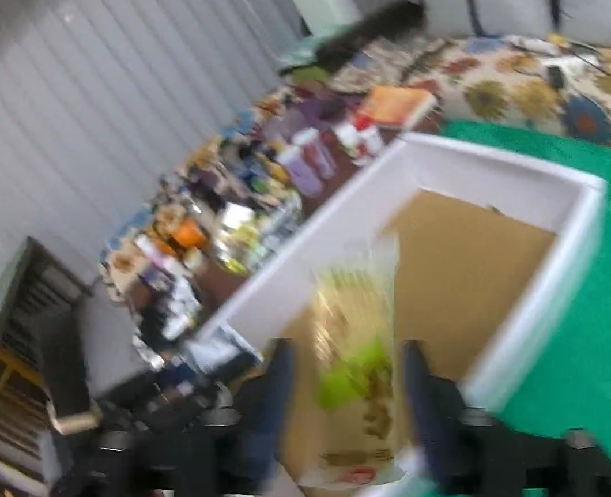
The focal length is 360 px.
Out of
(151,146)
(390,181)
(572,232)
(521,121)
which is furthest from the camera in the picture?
(151,146)

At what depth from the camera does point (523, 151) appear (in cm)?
49.1

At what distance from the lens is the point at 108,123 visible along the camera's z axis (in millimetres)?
2266

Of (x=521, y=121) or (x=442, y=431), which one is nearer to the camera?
(x=442, y=431)

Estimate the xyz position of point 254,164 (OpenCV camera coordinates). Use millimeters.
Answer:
(-138, -224, 926)

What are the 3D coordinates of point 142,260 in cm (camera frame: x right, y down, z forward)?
(-57.0, 3.8, 115.3)

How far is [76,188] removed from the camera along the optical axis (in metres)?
2.305

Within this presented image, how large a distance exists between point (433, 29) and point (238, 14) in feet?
6.322

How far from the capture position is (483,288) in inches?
15.20

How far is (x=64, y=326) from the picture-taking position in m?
0.156

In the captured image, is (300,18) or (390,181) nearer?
(390,181)

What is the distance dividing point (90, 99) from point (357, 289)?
280.4cm

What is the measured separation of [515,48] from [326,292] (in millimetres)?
1201

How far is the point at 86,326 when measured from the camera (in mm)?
2371

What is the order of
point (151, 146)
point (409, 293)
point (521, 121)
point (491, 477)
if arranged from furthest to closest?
point (151, 146) → point (521, 121) → point (409, 293) → point (491, 477)

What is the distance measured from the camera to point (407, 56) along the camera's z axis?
1130mm

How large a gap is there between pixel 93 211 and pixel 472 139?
2.727 meters

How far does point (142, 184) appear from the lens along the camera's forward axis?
2.597 meters

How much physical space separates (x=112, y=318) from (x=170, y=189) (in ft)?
4.980

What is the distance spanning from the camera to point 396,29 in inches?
52.97

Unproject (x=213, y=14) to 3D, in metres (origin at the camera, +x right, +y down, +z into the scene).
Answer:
(-0.778, -1.851, 2.327)

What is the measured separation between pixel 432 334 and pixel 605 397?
21.3cm

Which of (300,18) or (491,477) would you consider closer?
(491,477)
